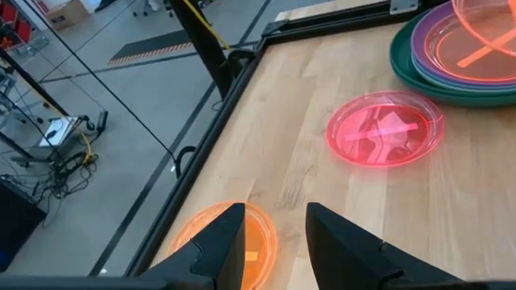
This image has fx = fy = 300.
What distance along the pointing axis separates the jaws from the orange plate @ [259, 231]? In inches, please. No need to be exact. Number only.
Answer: 10
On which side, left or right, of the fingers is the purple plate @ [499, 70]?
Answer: right
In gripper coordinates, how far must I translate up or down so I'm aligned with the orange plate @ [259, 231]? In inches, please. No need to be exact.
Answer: down: 6
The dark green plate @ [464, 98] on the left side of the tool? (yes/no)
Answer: No.
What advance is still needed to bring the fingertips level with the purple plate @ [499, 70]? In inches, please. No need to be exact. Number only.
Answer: 12
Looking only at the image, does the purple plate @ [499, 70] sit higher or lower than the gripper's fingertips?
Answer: Higher.
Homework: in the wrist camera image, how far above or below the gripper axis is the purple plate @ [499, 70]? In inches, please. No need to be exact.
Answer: up: 2
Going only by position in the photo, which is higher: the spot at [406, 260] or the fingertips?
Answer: The fingertips.
